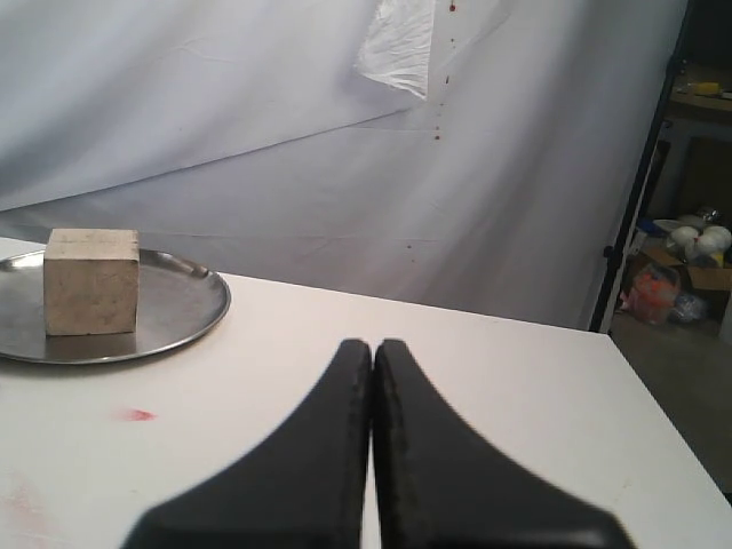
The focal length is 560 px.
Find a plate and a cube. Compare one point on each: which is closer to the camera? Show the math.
Plate: pixel (184, 302), depth ≈ 63.5 cm
Cube: pixel (89, 263), depth ≈ 52.0 cm
Compare the depths: 52.0 < 63.5
Closer to the camera: cube
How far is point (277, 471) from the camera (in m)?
0.067
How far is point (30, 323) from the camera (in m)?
0.543
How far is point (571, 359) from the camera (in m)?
0.648
